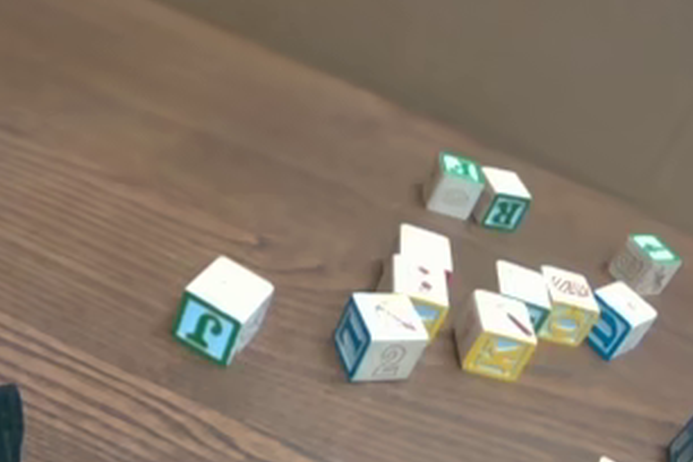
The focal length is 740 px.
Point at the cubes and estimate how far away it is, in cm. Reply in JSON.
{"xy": [501, 313], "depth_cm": 37.2}
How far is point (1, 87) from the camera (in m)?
0.443
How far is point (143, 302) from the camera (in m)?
0.334
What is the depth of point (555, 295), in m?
0.406
